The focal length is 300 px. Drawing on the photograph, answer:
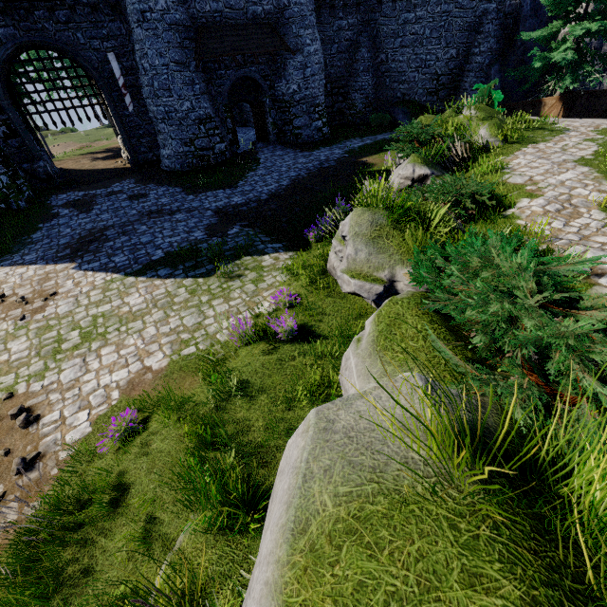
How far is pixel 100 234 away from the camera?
12.2 meters

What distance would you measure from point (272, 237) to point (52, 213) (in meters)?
12.1

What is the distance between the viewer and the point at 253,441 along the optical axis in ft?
15.8

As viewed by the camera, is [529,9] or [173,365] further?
[529,9]

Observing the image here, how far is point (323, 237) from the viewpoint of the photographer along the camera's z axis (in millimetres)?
10633

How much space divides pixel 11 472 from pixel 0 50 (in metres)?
21.1

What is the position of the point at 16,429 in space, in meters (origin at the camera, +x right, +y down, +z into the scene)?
(-5.49, 2.41, 5.81)

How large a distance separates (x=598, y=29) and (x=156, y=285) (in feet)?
74.2

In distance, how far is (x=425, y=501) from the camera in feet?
5.54

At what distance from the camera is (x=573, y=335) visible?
2574 millimetres

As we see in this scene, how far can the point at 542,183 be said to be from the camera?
24.1ft

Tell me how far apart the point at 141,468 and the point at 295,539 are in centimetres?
403

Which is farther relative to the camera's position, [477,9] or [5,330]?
[477,9]

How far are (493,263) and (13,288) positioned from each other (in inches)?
503

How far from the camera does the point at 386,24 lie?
2189cm

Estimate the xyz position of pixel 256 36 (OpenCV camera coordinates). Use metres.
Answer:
(-2.74, -15.56, 17.69)

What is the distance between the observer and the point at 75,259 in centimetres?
1063

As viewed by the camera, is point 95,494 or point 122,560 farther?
point 95,494

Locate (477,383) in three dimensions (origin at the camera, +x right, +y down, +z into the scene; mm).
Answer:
(1467, 676, 2559)

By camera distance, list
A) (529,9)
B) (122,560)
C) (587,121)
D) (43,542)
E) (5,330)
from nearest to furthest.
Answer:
(122,560) → (43,542) → (5,330) → (587,121) → (529,9)

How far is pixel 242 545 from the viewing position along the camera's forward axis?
3.69 meters

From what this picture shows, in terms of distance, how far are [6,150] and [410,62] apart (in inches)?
1063

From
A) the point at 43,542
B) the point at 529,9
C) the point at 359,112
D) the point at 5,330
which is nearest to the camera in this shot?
the point at 43,542
